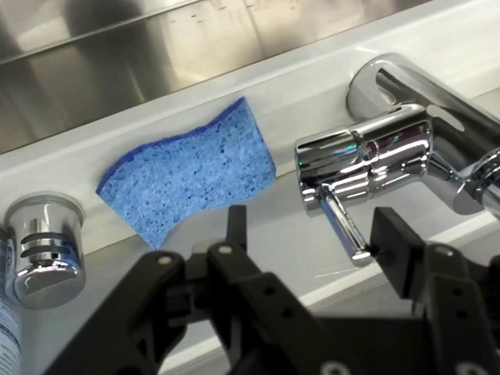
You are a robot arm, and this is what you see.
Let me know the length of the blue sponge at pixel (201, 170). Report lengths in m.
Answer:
Best guess, 0.104 m.
